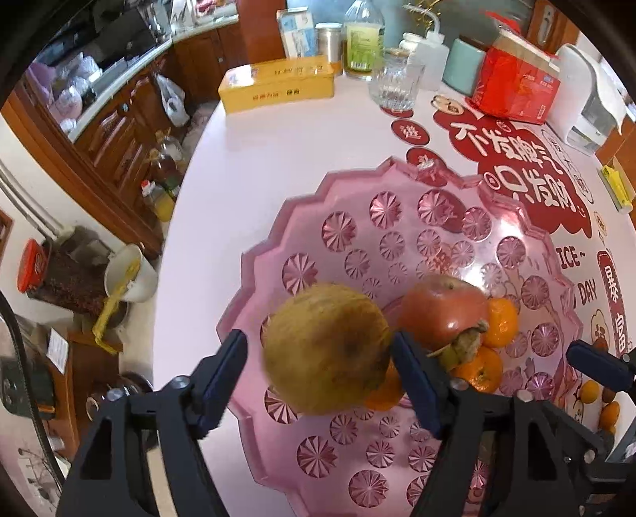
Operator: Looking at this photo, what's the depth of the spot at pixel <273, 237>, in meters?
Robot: 0.157 m
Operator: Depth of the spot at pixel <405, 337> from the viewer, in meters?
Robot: 0.099 m
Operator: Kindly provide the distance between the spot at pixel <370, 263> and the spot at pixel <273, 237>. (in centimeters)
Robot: 8.1 cm
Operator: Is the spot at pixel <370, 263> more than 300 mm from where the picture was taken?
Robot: no
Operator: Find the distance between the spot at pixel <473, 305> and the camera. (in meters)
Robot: 0.135 m
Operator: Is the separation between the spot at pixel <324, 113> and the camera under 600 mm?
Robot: yes
